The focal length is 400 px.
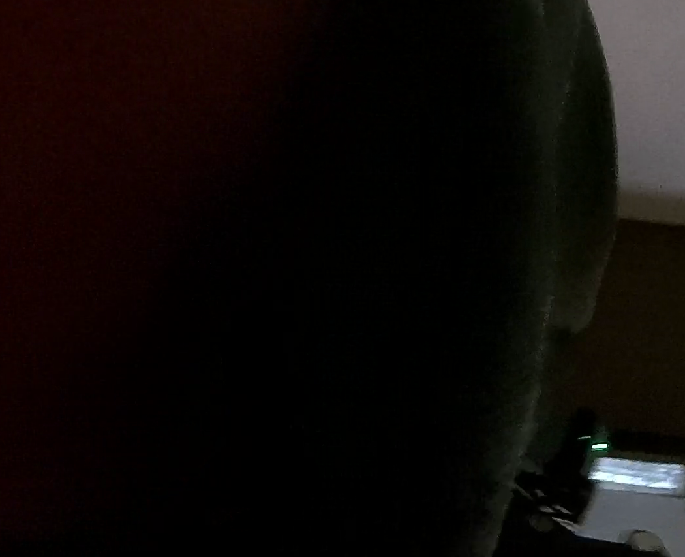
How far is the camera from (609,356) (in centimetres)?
86.8

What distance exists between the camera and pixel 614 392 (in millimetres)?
841

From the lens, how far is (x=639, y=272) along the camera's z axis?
854mm

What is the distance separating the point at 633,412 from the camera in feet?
2.613

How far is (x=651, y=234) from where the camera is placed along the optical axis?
2.773 ft

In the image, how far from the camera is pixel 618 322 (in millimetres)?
870

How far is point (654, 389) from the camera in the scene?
77.3cm

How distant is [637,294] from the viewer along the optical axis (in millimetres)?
849
